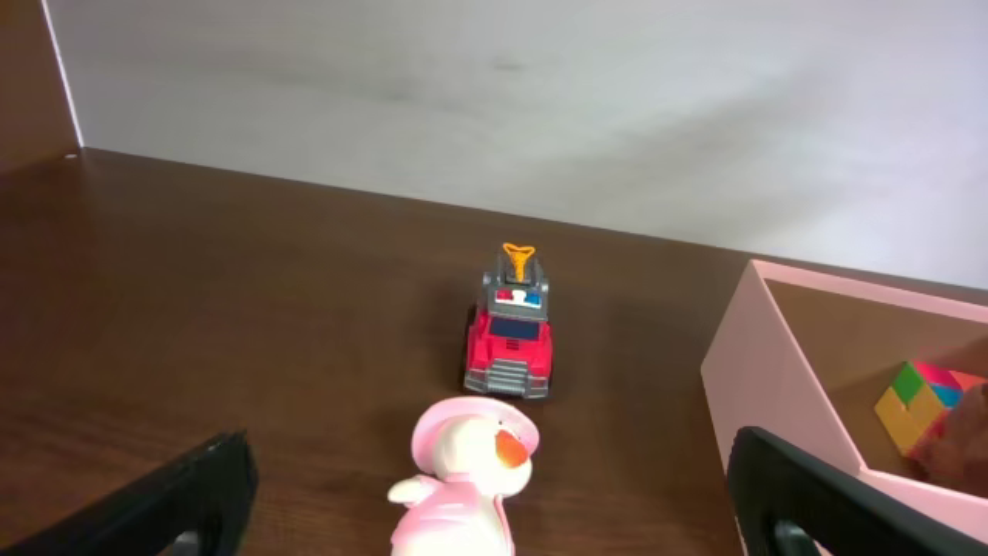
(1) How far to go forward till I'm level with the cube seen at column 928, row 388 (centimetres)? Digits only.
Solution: 20.0
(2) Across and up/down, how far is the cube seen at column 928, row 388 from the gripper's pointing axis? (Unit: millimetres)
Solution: 295 right and 143 down
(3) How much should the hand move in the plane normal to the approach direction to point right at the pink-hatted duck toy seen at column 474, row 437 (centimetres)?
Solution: 0.9 left and 10.1 down
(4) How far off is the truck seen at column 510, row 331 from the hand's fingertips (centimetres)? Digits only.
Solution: 22.7
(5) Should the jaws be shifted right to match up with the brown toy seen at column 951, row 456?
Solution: yep
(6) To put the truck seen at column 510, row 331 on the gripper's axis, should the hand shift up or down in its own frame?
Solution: down
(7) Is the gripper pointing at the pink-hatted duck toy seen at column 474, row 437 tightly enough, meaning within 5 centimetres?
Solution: nope
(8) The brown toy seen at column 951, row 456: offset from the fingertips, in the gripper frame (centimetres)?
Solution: 28.6 right, 16.4 down and 16.0 forward
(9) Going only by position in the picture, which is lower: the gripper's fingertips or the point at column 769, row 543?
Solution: the point at column 769, row 543
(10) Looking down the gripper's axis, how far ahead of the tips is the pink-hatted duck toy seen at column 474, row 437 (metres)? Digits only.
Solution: 0.110
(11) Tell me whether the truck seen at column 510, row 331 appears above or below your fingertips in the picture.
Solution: above
